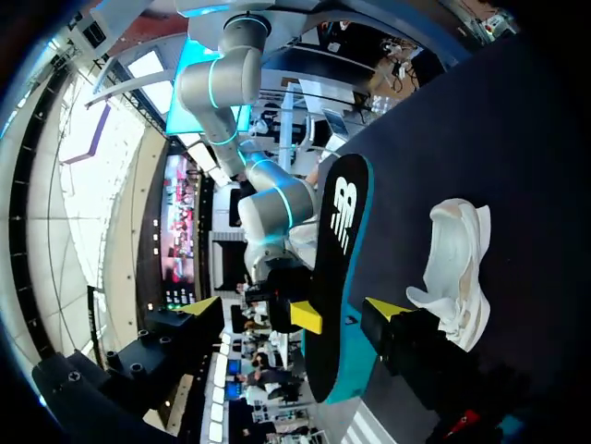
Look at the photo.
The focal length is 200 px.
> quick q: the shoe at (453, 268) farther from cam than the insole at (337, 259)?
Yes.
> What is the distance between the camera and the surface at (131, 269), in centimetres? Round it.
422 cm.
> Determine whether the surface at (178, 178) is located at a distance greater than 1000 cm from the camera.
No.
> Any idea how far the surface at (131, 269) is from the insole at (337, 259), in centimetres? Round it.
645 cm.
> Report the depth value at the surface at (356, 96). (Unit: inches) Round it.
68 in.
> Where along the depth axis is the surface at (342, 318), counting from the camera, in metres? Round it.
0.14 m.
